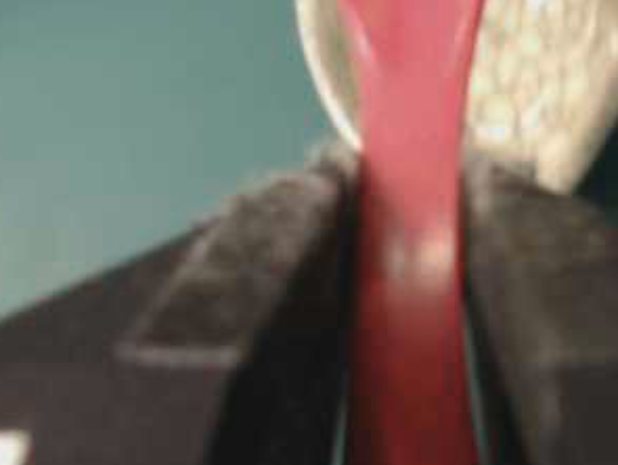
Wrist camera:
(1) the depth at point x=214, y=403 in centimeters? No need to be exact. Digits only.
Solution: 9
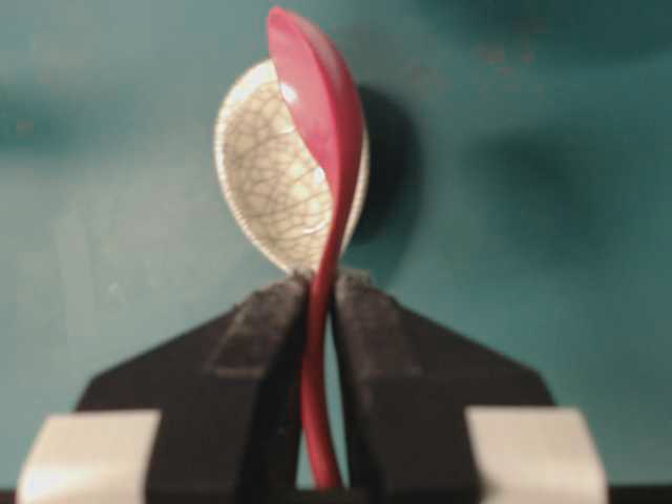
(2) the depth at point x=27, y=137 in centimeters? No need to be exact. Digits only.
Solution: 32
